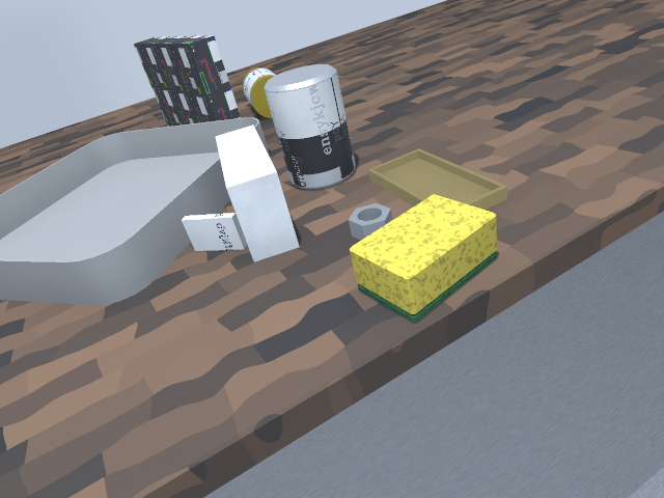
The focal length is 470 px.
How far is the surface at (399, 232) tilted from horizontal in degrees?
0
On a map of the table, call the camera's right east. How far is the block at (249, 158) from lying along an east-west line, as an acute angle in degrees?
74
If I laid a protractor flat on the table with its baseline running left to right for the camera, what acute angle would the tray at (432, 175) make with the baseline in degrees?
64
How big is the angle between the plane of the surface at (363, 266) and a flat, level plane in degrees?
90
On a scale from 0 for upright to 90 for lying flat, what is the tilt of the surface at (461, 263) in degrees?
0
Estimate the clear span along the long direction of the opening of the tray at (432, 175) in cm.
12.1
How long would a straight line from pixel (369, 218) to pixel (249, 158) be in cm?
11.7
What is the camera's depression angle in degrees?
33
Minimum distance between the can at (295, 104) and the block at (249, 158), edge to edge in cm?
2.0
